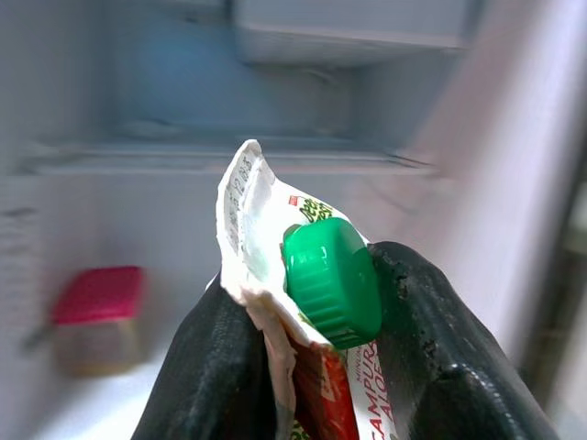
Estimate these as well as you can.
<question>Which is more close to camera, point (561, 341) or the carton at (308, 302)?</question>
<answer>Looks like the carton at (308, 302).</answer>
<question>Estimate the distance between the camera and the green screw cap at (332, 281).</question>
<answer>It's about 0.069 meters away.</answer>
<question>Tell me how far into the scene point (440, 35) sits, measured from the camera.</question>
<answer>It's about 0.280 meters away.</answer>
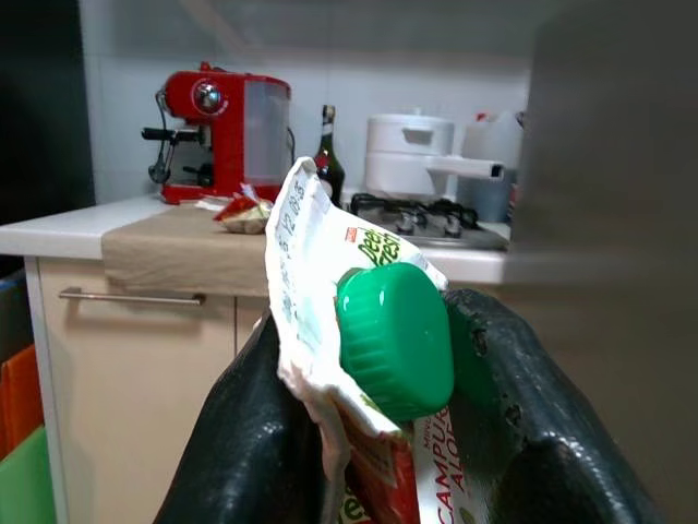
<question>Which is more close to camera, point (113, 139) or the round green screw cap at (382, 349)?</question>
<answer>Looks like the round green screw cap at (382, 349).</answer>
<question>Estimate the distance between the camera and the white pot at (413, 149).</question>
<answer>It's about 0.882 meters away.</answer>
<question>Tell me how far into the scene the red coffee machine at (219, 131) sits, measured from the camera.</question>
<answer>It's about 0.899 meters away.</answer>
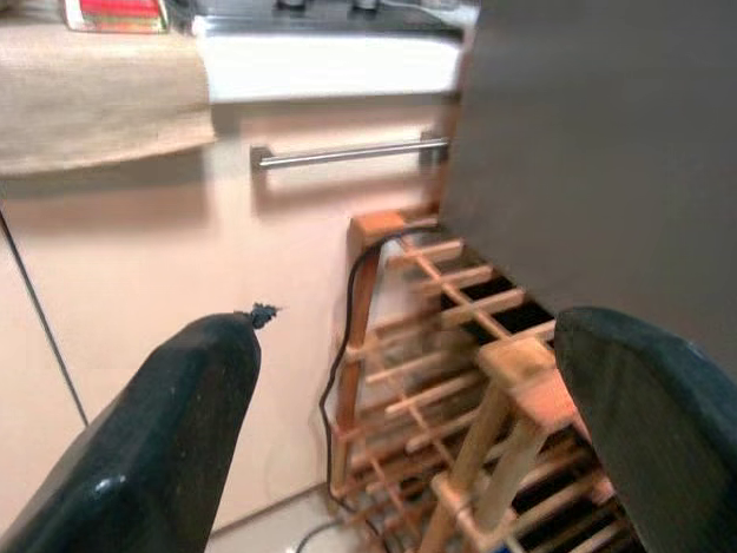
<question>Which is more close to camera, point (460, 308) or point (612, 447)?</question>
<answer>Looks like point (612, 447).</answer>
<question>Estimate the distance between the camera and point (328, 224).</question>
<answer>It's about 0.458 meters away.</answer>
<question>Tell me how far into the scene point (599, 354) sits, measured from the camera.</question>
<answer>It's about 0.084 meters away.</answer>
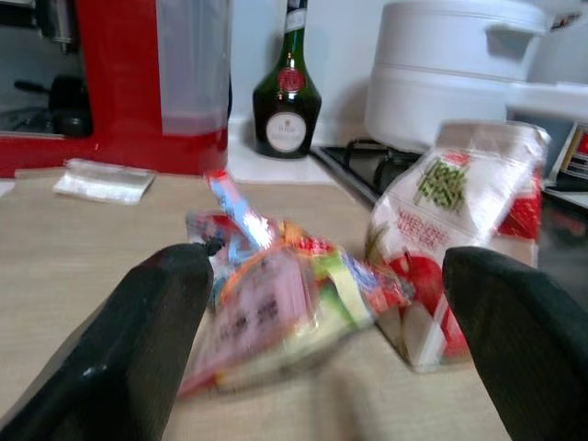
<question>Which is more close to camera, point (55, 204) or the packets at (277, 302)?</question>
<answer>Looks like the packets at (277, 302).</answer>
<question>Estimate the distance between the camera and point (400, 306).</question>
<answer>It's about 0.177 meters away.</answer>
<question>Tell me how far into the scene point (75, 297) sits, measured from the camera.</question>
<answer>It's about 0.203 meters away.</answer>
